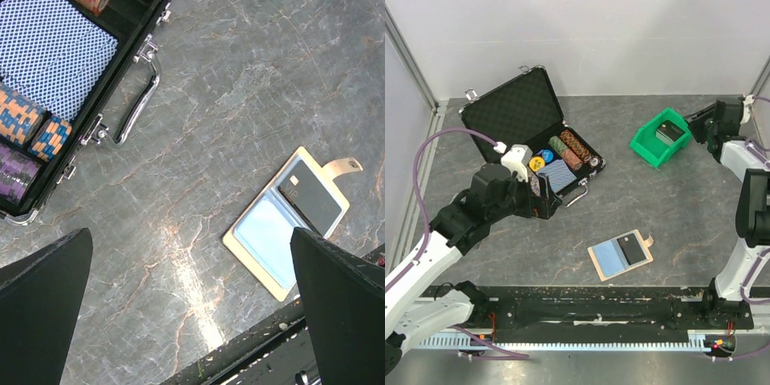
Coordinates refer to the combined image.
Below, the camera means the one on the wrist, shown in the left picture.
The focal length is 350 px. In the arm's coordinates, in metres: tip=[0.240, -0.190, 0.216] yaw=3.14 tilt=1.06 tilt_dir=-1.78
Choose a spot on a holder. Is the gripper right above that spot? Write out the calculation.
Holder: at (268, 236)
Spot straight below the gripper: (121, 241)
Gap right in the picture ≈ 0.163 m
Gap up in the picture ≈ 0.006 m
Picture right, in the arm's axes = (cos(yaw), sin(yaw)) = (cos(3.14), sin(3.14)) = (-1.000, 0.002)
Picture up, in the arm's axes = (-sin(yaw), cos(yaw)) = (-0.002, -1.000)
Move = gap right × picture right + gap up × picture up = 0.163 × (-1.000, 0.002) + 0.006 × (-0.002, -1.000) = (-0.163, -0.006) m
Goal = tip + move = (0.240, -0.190) + (-0.163, -0.006) = (0.077, -0.196) m
Length of the move = √((-0.163)² + (-0.006)²) = 0.163 m
Lined up (within 0.02 m)? 0.163 ≥ 0.02, so no
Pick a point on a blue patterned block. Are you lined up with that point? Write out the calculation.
Blue patterned block: at (42, 52)
Spot straight below the gripper: (121, 241)
Gap right in the picture ≈ -0.078 m
Gap up in the picture ≈ 0.164 m
Picture right, in the arm's axes = (cos(yaw), sin(yaw)) = (cos(3.14), sin(3.14)) = (-1.000, 0.002)
Picture up, in the arm's axes = (-sin(yaw), cos(yaw)) = (-0.002, -1.000)
Move = gap right × picture right + gap up × picture up = -0.078 × (-1.000, 0.002) + 0.164 × (-0.002, -1.000) = (0.078, -0.164) m
Goal = tip + move = (0.240, -0.190) + (0.078, -0.164) = (0.318, -0.354) m
Length of the move = √(0.078² + (-0.164)²) = 0.182 m
Lined up (within 0.02 m)? 0.182 ≥ 0.02, so no
